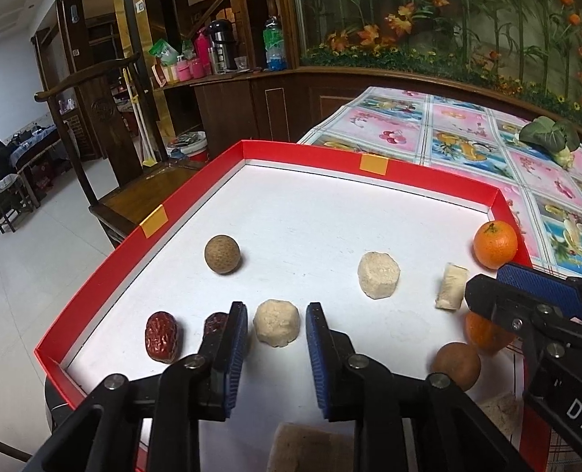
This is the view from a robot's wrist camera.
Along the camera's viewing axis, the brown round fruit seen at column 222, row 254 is 6.2 inches out.
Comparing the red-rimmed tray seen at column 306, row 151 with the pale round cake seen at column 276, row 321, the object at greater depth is the red-rimmed tray.
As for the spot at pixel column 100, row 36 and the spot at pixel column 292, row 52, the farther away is the spot at pixel column 100, row 36.
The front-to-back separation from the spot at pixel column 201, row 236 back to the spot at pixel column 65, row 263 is 45.5 inches.
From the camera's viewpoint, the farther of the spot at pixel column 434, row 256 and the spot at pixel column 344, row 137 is the spot at pixel column 344, row 137.
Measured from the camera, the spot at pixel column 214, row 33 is 52.8 inches away.
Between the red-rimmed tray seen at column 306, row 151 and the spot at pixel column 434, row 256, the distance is 5.9 inches.
